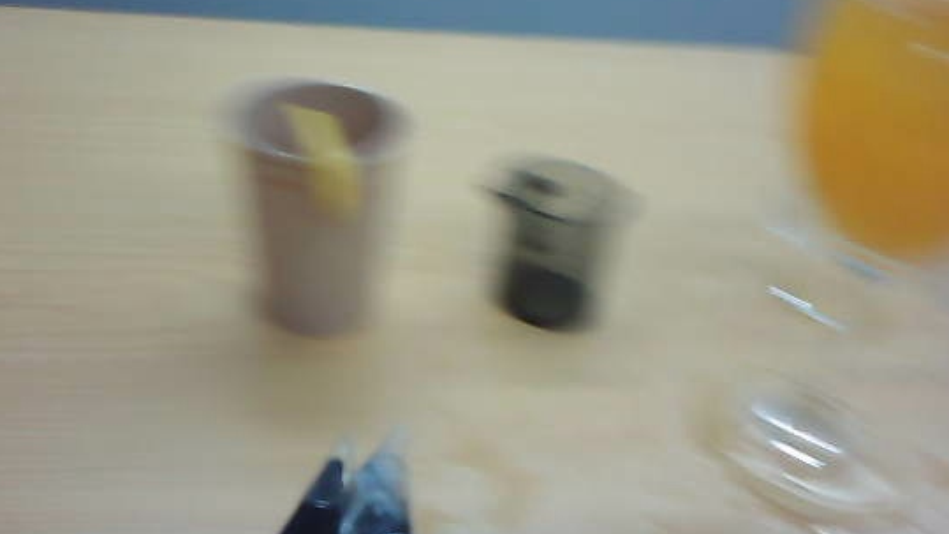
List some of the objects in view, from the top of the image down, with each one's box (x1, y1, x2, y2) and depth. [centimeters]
brown cup: [234, 79, 408, 335]; 32.6 cm
yellow strip: [282, 104, 359, 219]; 28.6 cm

